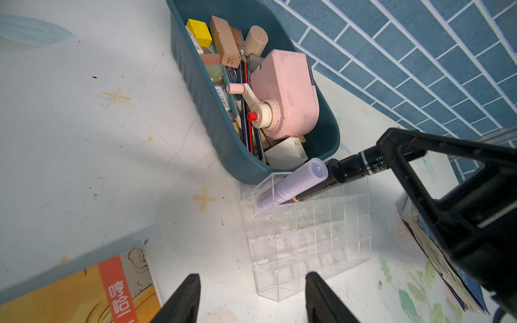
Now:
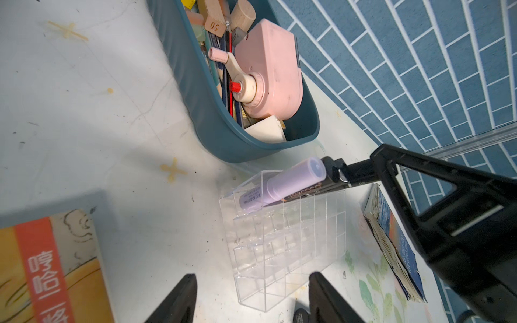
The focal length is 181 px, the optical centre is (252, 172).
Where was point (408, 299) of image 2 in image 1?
[464, 309]
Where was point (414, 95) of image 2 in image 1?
[457, 77]
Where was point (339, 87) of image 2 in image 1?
[365, 82]
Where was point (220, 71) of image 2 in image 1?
[238, 102]
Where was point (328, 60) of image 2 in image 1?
[349, 58]
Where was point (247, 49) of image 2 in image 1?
[261, 77]
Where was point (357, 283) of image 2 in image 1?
[396, 293]
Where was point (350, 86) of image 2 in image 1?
[377, 79]
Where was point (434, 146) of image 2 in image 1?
[492, 128]
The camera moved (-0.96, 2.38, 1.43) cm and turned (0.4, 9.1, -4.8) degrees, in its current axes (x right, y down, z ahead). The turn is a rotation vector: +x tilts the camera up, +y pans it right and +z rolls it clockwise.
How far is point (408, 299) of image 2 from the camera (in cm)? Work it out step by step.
Match in image 1: (464, 309)
Lens distortion: small, but non-square pixels can throw off triangulation
Estimated depth ≈ 38.8 cm
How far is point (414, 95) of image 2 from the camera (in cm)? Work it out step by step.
Match in image 1: (457, 77)
Lens distortion: small
Without the rotation = (457, 77) rotated by (-0.4, -9.1, 4.8) degrees = (406, 106)
Shift in y = 106 - 95 = 11 px
Pixels from centre = 106 - 172 = -66 px
Depth = (focal length × move down - pixels from centre × move ahead) / shift = (181 × 2.38 - (-66) × 1.43) / 11 = (430.78 - (-94.38)) / 11 = 525.16 / 11 = 47.7 cm
